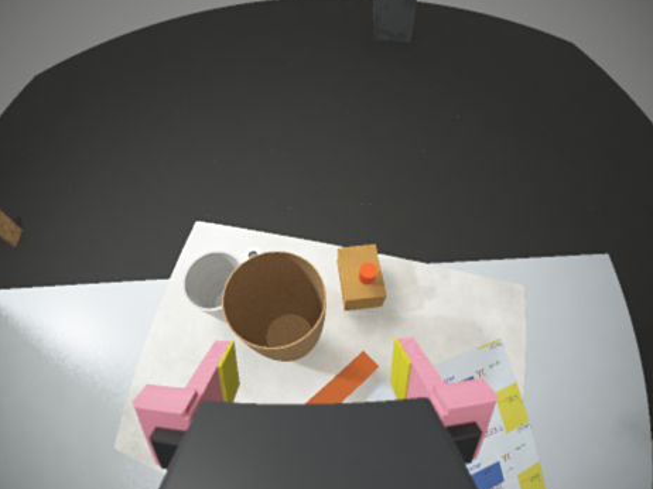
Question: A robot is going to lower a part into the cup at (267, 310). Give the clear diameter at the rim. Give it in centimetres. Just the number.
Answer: 9.3

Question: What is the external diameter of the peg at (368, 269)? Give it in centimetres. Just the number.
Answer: 2.2

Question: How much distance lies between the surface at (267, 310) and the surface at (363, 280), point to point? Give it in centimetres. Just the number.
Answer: 12.6

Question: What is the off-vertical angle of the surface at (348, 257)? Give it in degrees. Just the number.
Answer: 89

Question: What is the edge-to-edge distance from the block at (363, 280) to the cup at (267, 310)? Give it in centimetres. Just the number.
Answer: 4.1

